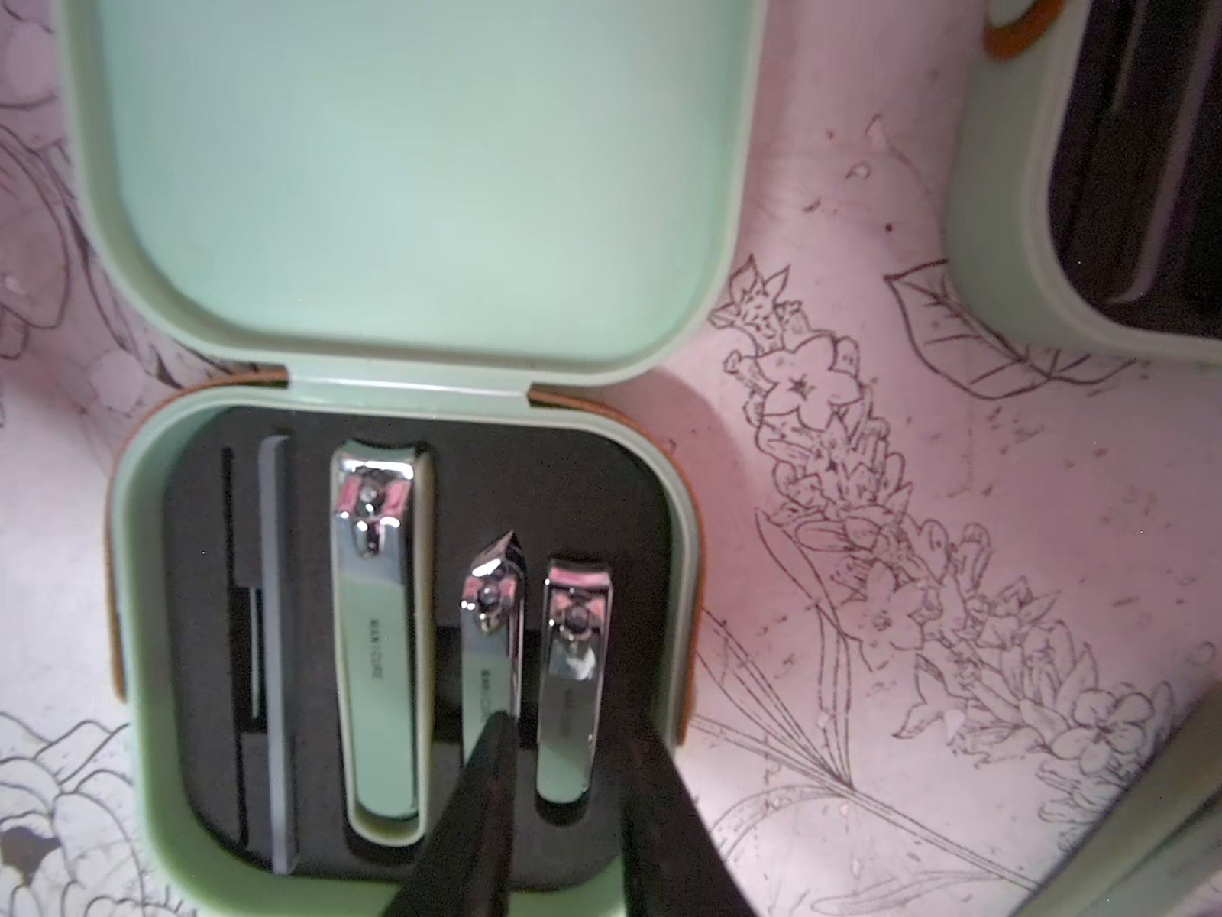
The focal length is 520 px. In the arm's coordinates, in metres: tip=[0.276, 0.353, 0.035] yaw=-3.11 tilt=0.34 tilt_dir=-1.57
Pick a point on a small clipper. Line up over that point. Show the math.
Small clipper: at (577, 584)
Going straight down, the gripper lands at: (571, 703)
Gap right in the picture ≈ 0.001 m
Gap up in the picture ≈ 0.025 m
Picture right, in the arm's axes = (cos(yaw), sin(yaw)) = (cos(-3.11), sin(-3.11)) = (-1.000, -0.032)
Picture up, in the arm's axes = (-sin(yaw), cos(yaw)) = (0.032, -1.000)
Move = gap right × picture right + gap up × picture up = 0.001 × (-1.000, -0.032) + 0.025 × (0.032, -1.000) = (0.000, -0.025) m
Target = tip + move = (0.276, 0.353) + (0.000, -0.025) = (0.276, 0.328) m
Distance to move = √(0.000² + (-0.025)²) = 0.025 m
Already lined up (within 0.02 m)? 0.025 ≥ 0.02, so no
